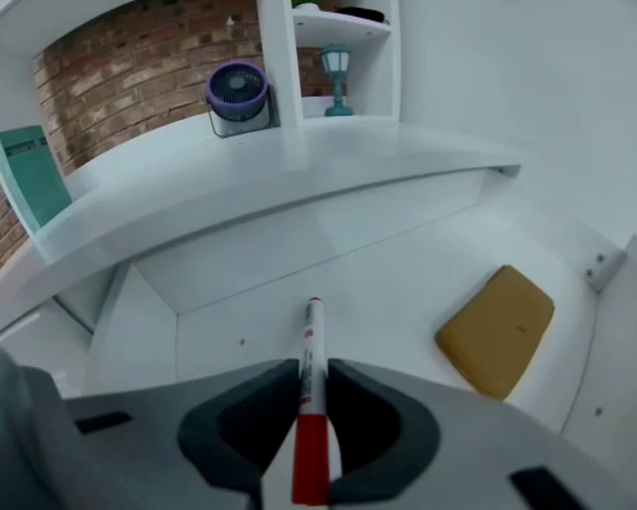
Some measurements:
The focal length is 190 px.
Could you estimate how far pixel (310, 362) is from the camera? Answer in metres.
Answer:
approx. 0.106 m
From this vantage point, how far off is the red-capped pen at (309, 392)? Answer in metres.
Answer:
approx. 0.093 m
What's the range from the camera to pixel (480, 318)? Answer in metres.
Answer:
approx. 0.135 m
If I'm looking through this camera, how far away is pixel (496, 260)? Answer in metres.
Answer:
approx. 0.203 m
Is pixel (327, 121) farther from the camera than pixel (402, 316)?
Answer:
yes
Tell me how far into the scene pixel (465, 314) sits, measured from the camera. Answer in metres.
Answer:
approx. 0.141 m
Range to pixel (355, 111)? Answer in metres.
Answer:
approx. 0.556 m
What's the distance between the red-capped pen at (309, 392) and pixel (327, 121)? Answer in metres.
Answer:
approx. 0.483 m
